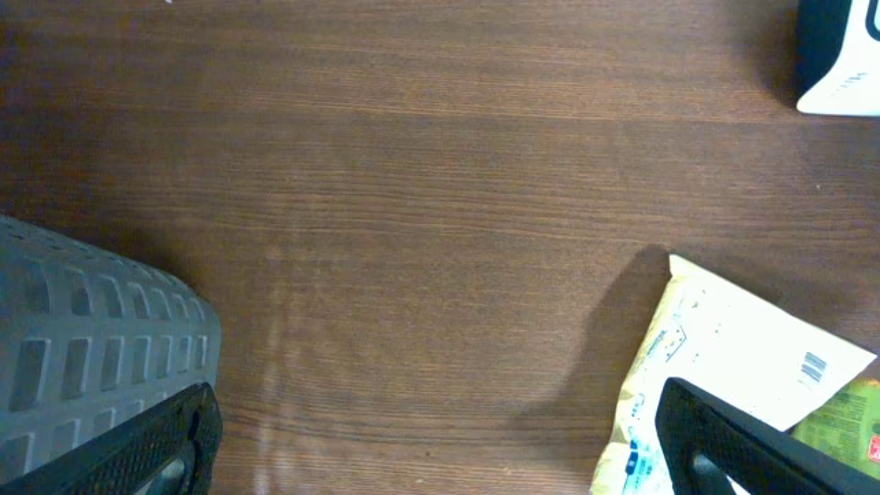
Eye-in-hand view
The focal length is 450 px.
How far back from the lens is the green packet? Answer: 28.6cm
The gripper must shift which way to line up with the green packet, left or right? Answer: Right
